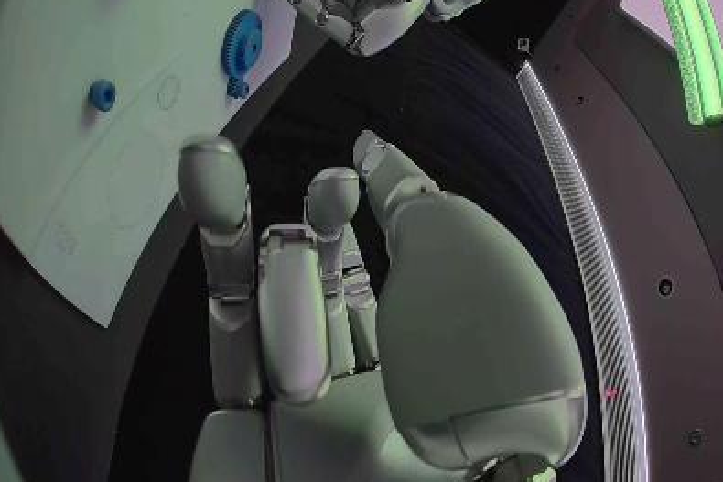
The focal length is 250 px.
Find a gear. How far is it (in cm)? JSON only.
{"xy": [240, 43], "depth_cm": 19.7}
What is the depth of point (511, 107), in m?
2.22
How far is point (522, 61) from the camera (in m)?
2.73
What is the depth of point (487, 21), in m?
2.45
